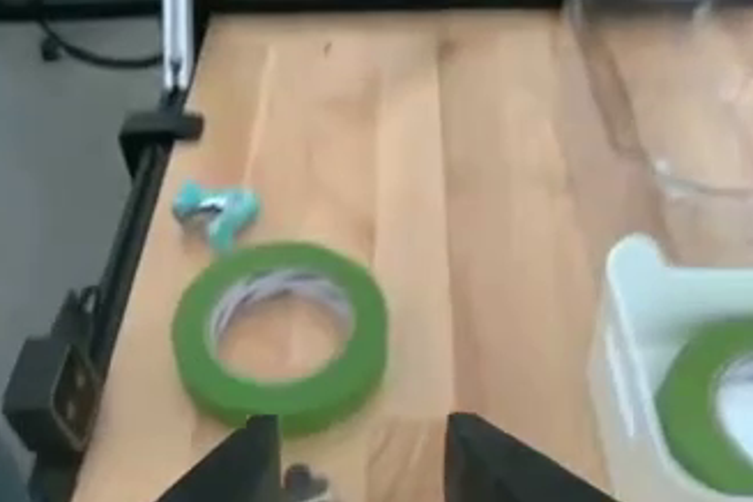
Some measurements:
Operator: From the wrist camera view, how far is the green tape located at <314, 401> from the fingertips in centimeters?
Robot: Roughly 27.3cm
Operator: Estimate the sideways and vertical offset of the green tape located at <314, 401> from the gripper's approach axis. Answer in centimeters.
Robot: Left: 0.2cm, down: 11.7cm
